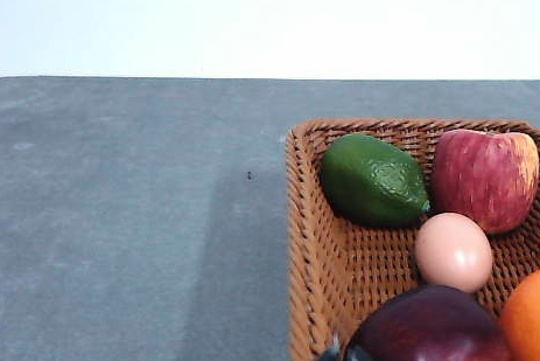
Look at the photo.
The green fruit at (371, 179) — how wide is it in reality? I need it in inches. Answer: For the green fruit at (371, 179), the width is 2.8 inches.
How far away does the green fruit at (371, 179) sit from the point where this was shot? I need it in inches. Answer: The range from the camera to the green fruit at (371, 179) is 13.7 inches.
